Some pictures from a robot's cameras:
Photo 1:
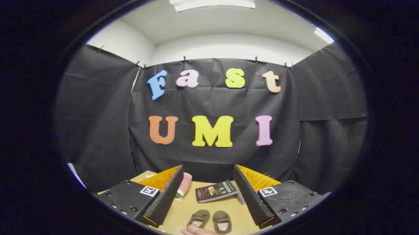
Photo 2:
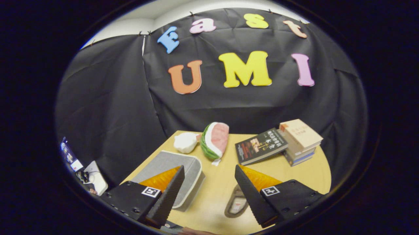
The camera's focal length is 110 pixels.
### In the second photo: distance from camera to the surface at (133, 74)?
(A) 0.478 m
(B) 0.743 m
B

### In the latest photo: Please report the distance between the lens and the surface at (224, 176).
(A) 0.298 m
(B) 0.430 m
B

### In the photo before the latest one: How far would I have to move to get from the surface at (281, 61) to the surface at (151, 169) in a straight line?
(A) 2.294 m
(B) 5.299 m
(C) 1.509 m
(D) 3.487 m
A

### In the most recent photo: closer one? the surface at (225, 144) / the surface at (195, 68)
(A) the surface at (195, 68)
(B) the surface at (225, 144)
B

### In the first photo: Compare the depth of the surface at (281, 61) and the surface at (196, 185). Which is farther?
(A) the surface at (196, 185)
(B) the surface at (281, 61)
B

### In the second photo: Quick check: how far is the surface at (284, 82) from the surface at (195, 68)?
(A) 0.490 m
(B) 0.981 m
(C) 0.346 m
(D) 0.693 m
D

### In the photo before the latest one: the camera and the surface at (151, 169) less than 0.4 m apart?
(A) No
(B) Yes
A

